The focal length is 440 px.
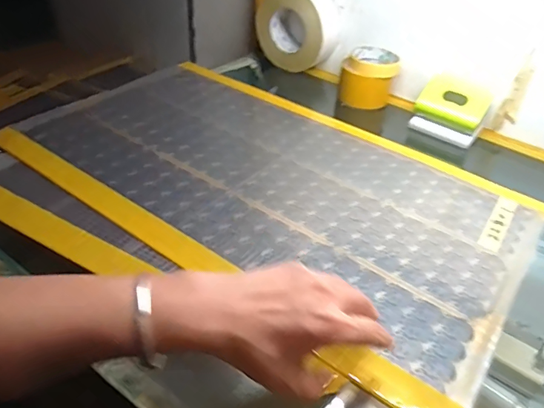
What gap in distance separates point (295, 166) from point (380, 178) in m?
0.11

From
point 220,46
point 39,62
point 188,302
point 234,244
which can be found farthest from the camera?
point 39,62

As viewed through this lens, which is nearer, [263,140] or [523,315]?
[263,140]

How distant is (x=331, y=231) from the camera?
1.610ft

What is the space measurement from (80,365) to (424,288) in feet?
1.03

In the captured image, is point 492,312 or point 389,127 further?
point 389,127

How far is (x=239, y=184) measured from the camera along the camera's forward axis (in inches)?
21.78

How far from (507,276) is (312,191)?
9.33 inches

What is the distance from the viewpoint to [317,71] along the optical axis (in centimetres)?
85.3

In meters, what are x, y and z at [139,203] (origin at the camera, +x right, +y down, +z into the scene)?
(-0.151, -0.001, 0.515)

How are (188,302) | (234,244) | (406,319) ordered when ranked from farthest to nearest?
(234,244), (406,319), (188,302)

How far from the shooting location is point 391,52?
0.76 metres

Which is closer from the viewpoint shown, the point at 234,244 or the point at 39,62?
the point at 234,244

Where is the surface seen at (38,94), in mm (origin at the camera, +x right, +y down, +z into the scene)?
(-580, -273, 1145)

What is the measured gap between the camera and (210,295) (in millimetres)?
273

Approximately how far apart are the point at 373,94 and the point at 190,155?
13.61 inches

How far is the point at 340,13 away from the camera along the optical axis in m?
0.78

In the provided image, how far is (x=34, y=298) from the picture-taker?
10.04 inches

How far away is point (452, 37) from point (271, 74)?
1.116ft

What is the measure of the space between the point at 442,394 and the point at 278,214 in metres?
0.25

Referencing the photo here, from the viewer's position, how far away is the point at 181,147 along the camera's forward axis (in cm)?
60.4

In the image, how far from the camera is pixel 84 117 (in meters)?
0.66

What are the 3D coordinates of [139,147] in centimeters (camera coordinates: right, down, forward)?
(-17.7, -7.5, 60.6)
